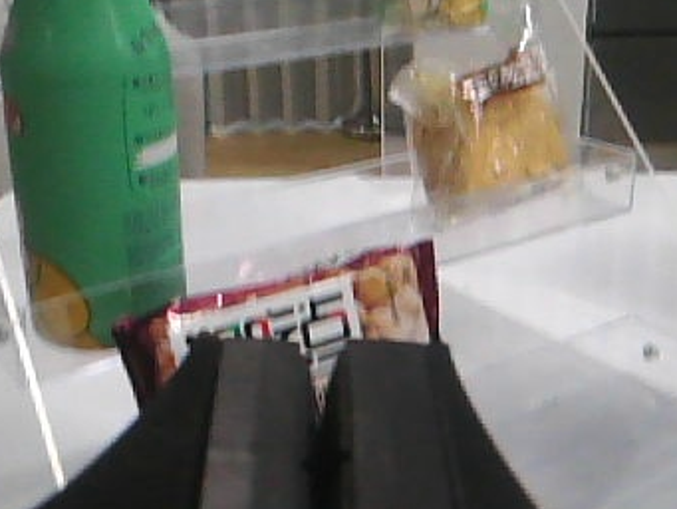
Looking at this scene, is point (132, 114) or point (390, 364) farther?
point (132, 114)

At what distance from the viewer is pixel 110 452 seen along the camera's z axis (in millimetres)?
89

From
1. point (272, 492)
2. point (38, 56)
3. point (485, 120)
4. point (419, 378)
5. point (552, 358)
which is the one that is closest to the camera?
point (272, 492)

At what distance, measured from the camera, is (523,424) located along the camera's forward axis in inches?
20.55

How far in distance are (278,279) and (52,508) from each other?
0.309 meters

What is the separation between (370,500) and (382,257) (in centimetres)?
32.2

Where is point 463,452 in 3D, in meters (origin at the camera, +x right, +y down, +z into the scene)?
(0.012, 0.019, 0.094)

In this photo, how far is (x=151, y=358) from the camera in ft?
1.157

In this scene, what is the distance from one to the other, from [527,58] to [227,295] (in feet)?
0.753

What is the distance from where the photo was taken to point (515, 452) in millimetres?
498

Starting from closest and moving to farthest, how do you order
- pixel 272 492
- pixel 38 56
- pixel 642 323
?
pixel 272 492
pixel 38 56
pixel 642 323

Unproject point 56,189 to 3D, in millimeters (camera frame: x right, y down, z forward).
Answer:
(-107, -25, 368)

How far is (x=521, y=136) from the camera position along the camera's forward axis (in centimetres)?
50.5

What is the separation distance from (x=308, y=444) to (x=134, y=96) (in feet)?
0.931

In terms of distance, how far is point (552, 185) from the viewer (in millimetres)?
515

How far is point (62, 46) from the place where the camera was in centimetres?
35.0

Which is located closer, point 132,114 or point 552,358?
point 132,114

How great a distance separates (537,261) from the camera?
2.406 ft

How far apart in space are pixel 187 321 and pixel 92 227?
55 mm

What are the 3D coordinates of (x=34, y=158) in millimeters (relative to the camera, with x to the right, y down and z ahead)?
(-115, -36, 365)

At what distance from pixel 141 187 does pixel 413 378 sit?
0.282 metres

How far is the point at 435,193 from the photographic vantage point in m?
0.511
